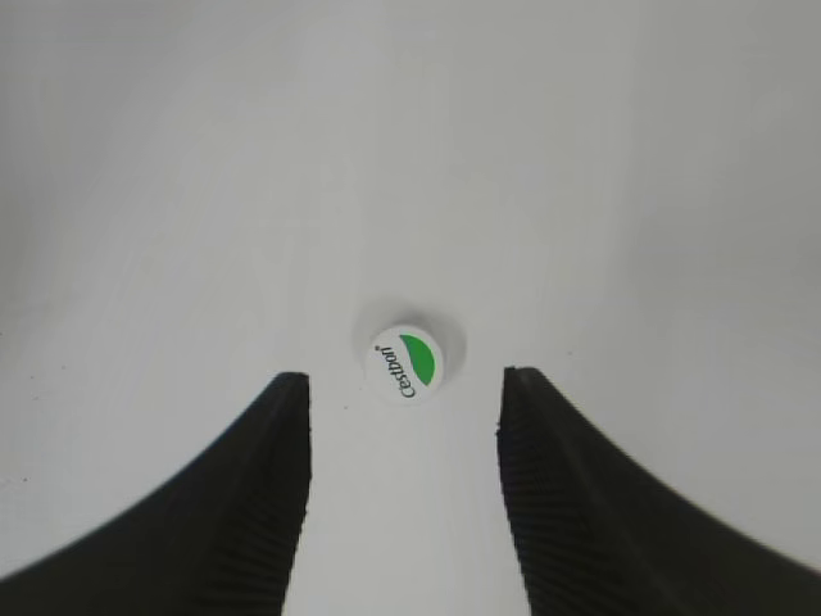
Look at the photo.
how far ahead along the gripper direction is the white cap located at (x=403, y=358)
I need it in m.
0.091 m

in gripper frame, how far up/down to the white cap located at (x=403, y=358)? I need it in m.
down by 0.042 m

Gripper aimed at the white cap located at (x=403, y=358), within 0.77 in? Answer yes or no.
no

